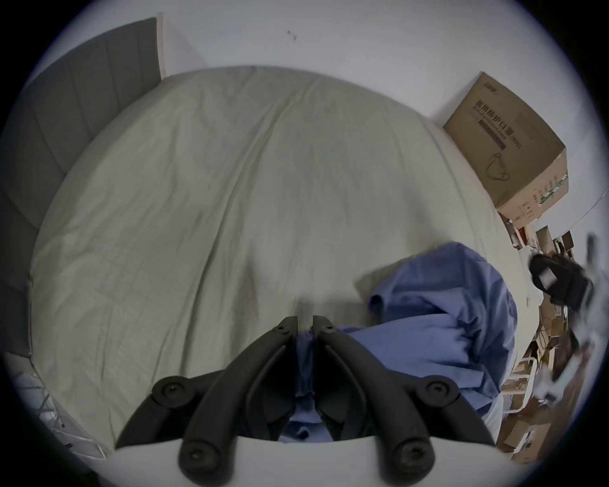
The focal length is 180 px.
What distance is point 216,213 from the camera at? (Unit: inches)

It's about 7.4 in away.

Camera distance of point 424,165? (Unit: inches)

I'd say 13.9 in.

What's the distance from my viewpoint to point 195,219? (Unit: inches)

7.1 in.

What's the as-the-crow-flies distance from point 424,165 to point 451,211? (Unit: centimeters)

Straight line: 13.6 cm.

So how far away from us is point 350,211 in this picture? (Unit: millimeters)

Its depth is about 231 mm.

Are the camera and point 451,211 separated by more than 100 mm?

yes

